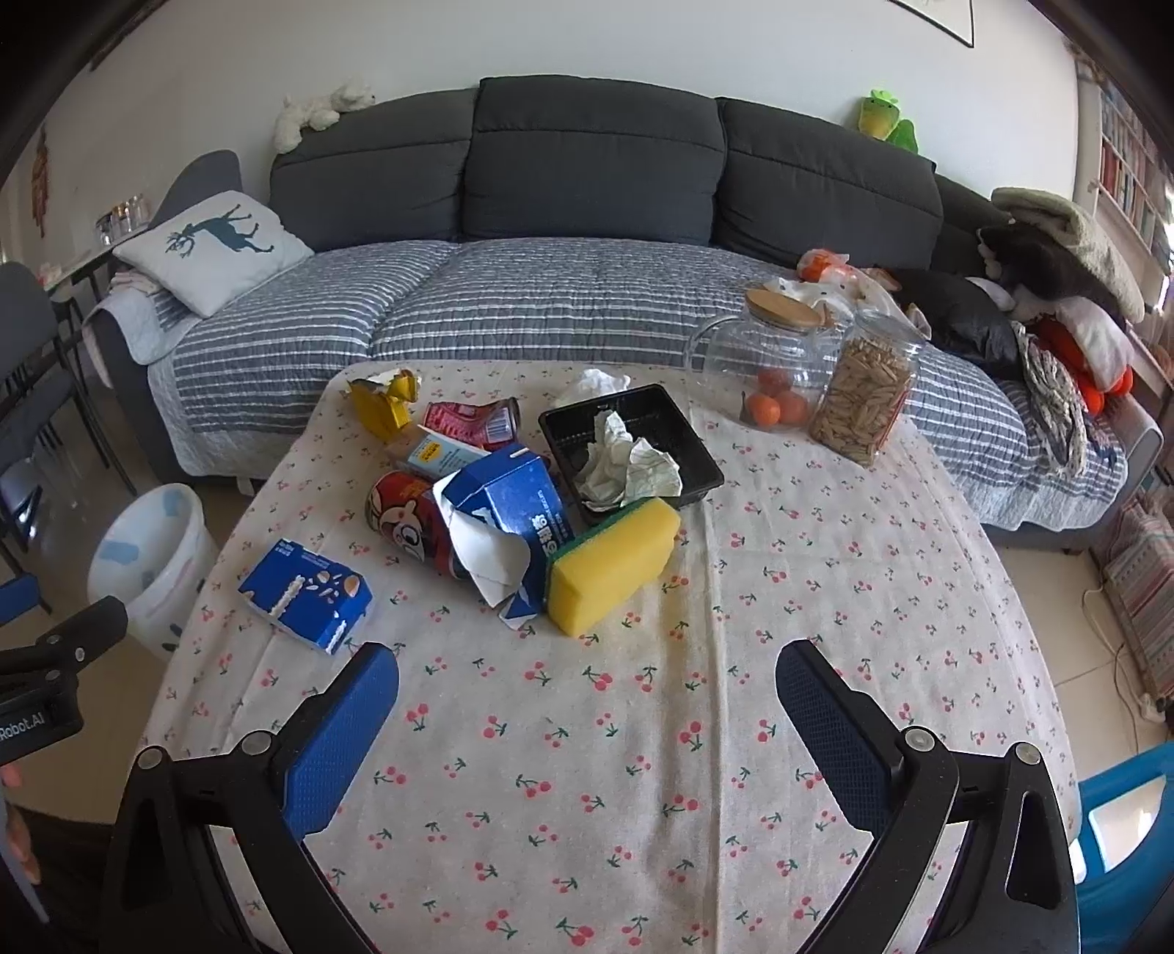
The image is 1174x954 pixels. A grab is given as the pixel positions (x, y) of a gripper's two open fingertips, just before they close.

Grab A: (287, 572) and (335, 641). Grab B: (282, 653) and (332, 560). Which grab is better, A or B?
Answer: B

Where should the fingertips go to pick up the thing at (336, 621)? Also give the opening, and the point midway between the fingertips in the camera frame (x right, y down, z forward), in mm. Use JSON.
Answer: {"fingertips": [[310, 666], [374, 581]], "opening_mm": 77, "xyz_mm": [-164, 70, 263]}

